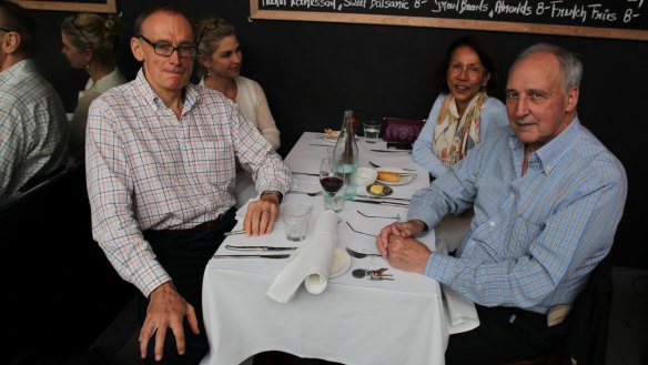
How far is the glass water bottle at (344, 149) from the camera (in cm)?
190.6
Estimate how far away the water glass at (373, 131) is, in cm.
256.6
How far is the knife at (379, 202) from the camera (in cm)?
170.7
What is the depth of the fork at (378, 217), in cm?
159.1
